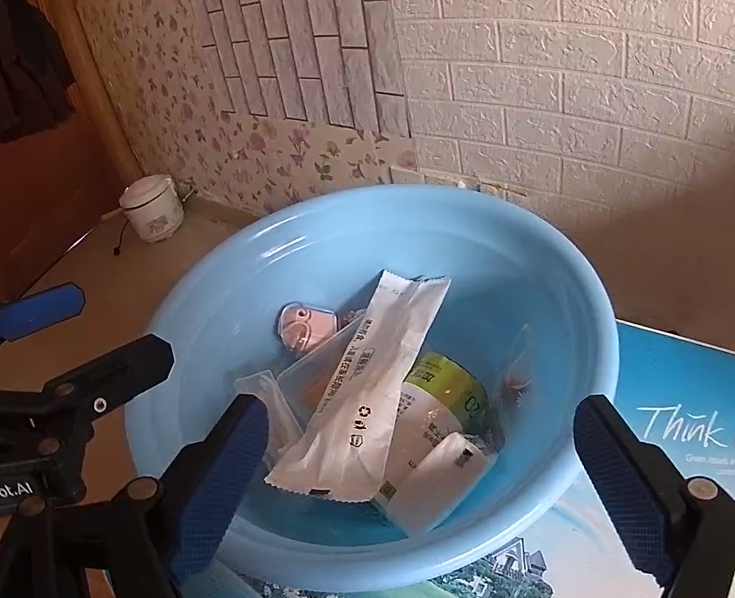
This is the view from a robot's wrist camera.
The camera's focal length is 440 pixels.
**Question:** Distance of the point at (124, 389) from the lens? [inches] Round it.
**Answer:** 5 in

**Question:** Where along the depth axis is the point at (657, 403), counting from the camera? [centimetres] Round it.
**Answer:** 23 cm

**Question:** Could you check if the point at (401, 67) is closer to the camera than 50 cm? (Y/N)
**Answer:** N

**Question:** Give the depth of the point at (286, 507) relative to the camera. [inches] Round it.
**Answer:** 9 in

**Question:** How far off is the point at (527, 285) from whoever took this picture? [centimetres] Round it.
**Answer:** 24 cm

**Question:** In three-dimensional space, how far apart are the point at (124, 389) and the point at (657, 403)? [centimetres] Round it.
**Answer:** 29 cm

